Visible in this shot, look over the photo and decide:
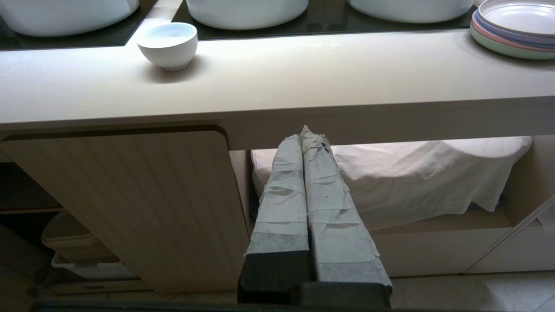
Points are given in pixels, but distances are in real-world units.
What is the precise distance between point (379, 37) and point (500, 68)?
0.787 feet

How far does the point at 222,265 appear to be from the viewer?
34.97 inches

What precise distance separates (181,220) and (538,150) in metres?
0.97

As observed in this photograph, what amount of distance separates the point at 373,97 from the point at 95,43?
0.63m

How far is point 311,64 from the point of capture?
54.2 centimetres

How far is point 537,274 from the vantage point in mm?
1110

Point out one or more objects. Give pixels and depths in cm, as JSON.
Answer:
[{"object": "white cloth", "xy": [412, 173], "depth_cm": 73.5}]

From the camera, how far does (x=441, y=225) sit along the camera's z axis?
0.85 m

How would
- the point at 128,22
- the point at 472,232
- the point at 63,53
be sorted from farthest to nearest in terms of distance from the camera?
the point at 472,232
the point at 128,22
the point at 63,53

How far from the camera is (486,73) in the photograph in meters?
0.51

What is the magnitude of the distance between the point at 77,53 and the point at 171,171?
34.9 cm

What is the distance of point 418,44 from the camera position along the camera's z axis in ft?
1.94

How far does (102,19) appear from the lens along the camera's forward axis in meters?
0.66

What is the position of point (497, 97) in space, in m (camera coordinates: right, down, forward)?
(0.355, -0.100, 0.454)

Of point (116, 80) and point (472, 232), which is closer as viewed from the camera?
point (116, 80)

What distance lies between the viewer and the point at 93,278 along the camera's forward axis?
3.308 feet

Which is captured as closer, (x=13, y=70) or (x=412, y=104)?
(x=412, y=104)

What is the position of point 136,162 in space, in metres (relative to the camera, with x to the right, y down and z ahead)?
(-0.274, 0.008, 0.526)
